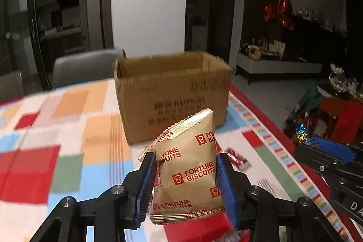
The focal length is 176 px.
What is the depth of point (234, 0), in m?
2.29
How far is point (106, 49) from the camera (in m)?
0.71
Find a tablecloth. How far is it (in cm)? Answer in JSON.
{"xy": [45, 147], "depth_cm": 33.9}
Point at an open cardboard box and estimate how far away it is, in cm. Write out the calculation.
Pixel: (172, 101)
Edges: (117, 103), (230, 86)
Apparent size = √((230 − 117)² + (103 − 86)²) = 114 px
True size ≈ 23.0 cm
Depth = focal length × true size ÷ apparent size = 176 × 23.0 ÷ 114 = 35.5 cm
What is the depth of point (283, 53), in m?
2.31
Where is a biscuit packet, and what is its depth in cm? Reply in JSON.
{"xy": [188, 170], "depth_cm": 11.3}
